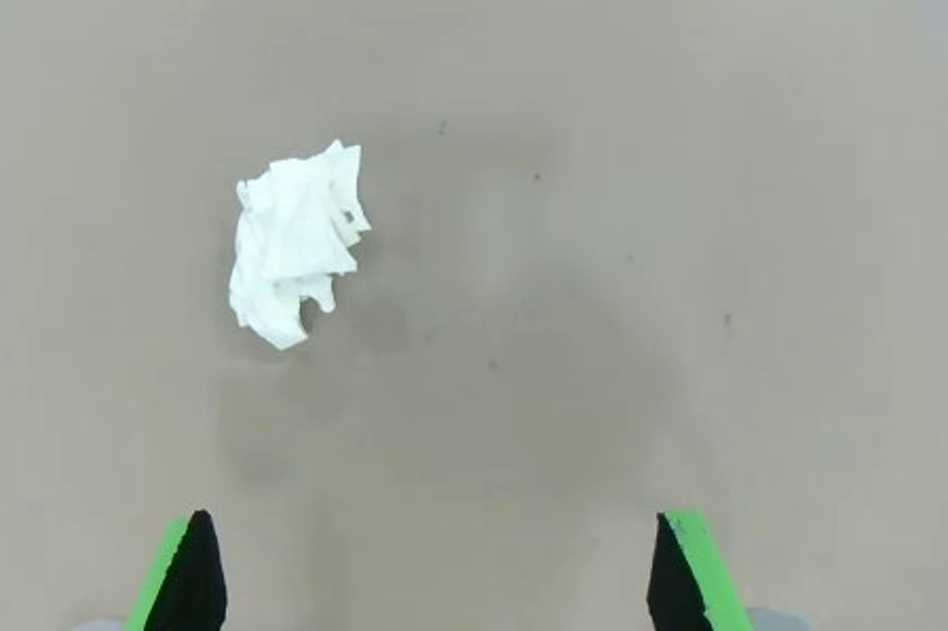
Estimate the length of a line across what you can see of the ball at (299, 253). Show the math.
Actual size ≈ 6.4 cm
Opposite edges: (291, 346), (308, 156)
Size in the image = √((308 - 291)² + (346 - 156)²) = 191 px
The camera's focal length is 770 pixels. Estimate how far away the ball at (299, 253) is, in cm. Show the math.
Distance from the camera = focal length · actual size / size in the image = 770 · 6.4 / 191 = 25.8 cm
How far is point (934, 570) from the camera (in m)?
0.284
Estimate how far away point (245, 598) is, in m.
0.279
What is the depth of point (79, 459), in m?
0.274
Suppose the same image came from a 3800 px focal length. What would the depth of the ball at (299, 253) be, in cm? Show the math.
Distance from the camera = focal length · actual size / size in the image = 3800 · 6.4 / 191 = 127.3 cm
